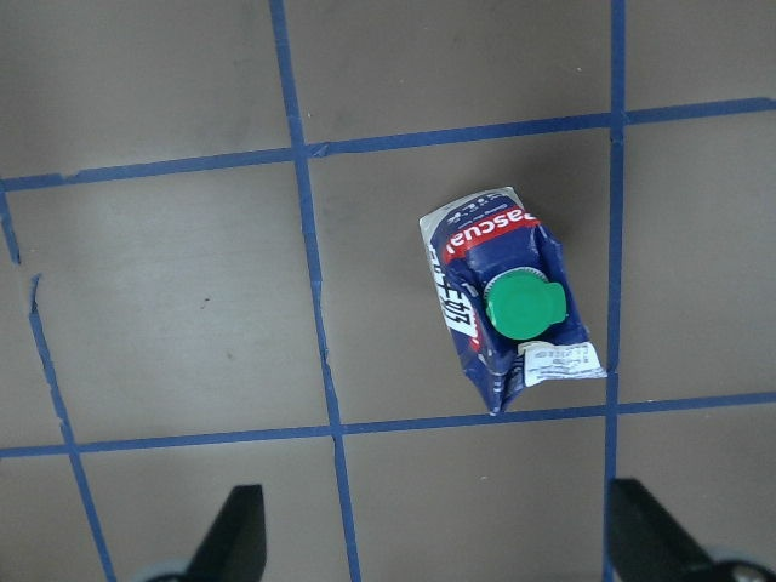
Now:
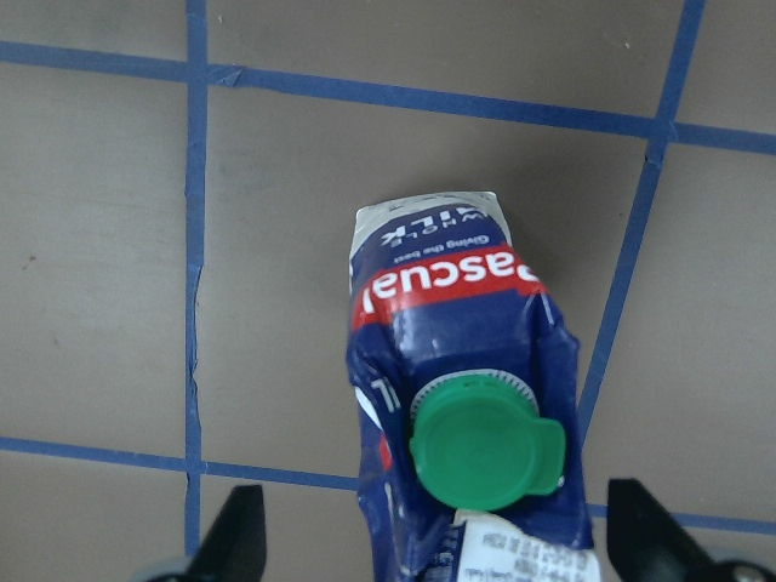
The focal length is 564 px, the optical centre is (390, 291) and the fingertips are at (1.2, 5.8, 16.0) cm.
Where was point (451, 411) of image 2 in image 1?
[504, 289]
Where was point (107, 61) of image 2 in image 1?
[239, 158]
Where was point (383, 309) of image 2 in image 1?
[459, 251]
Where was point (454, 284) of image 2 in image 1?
[492, 230]
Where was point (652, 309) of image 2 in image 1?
[643, 243]
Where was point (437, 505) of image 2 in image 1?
[507, 340]
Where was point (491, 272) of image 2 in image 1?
[511, 220]
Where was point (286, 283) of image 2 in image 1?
[380, 279]
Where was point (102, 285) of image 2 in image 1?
[255, 308]
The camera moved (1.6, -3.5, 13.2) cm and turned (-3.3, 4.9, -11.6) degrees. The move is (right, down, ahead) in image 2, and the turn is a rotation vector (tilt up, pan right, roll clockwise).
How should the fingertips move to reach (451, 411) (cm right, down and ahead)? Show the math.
Match in image 1: (504, 289)
Lens distortion: small
Corrected for the turn = (504, 289) rotated by (3.3, -4.9, 11.6) degrees = (456, 275)
Parallax in y = 275 − 411 = -136 px
Pixels from centre = 275 − 291 = -16 px
Depth = (focal length × move down − pixels from centre × move ahead) / parallax = (564 × (-3.5) − (-16) × 13.2) / (-136) = (-1974 − (-211.2)) / (-136) = -1762.8 / (-136) = 13.0 cm
Right of the camera = (x − centre x) × depth / focal length = (451 − 390) × 13.0 / 564 = 1.4 cm
Down from the camera = (y − centre y) × depth / focal length = (411 − 291) × 13.0 / 564 = 2.8 cm
Offset = (right, down, depth) − fingertips = (1.4, 2.8, 13.0) − (1.2, 5.8, 16.0) = (0.2, -3.0, -3.0) cm
Between the fingers? no
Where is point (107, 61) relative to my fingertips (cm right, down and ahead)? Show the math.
Match in image 1: (239, 158)
Lens distortion: small
Corrected for the turn = (239, 158) rotated by (3.3, -4.9, 11.6) degrees = (218, 86)
Parallax in x = 218 − 107 = 111 px
Pixels from centre = 218 − 390 = -172 px
Depth = (focal length × move right − pixels from centre × move ahead) / parallax = (564 × 1.6 − (-172) × 13.2) / 111 = (902.4 − (-2270.4)) / 111 = 3172.8 / 111 = 28.6 cm
Right of the camera = (x − centre x) × depth / focal length = (107 − 390) × 28.6 / 564 = -14.4 cm
Down from the camera = (y − centre y) × depth / focal length = (61 − 291) × 28.6 / 564 = -11.7 cm
Offset = (right, down, depth) − fingertips = (-14.4, -11.7, 28.6) − (1.2, 5.8, 16.0) = (-15.6, -17.5, 12.6) cm
Between the fingers? no
